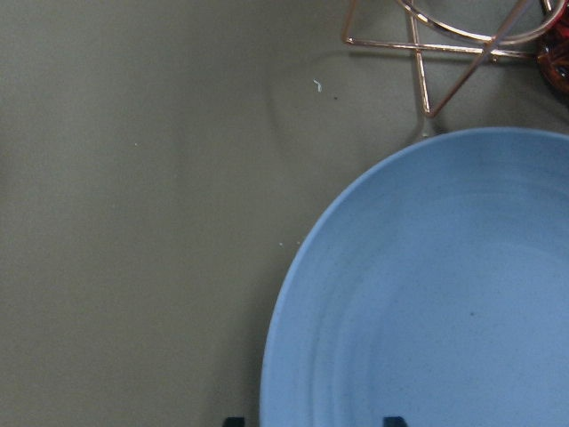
The camera is separated from pixel (357,135) by 211 millimetres.
Of pixel (260,333) and pixel (438,61), the shallower in depth is pixel (260,333).
The camera is separated from pixel (498,100) by 226 millimetres.
The direct distance between pixel (357,135) and pixel (260,333) works out to 108 millimetres.
The vector from pixel (438,61) to pixel (525,310) has a length of 138 millimetres.
The range from the camera to pixel (525,310) is 189 millimetres.
Between pixel (124,304) and pixel (392,169), the distance is 128 millimetres.
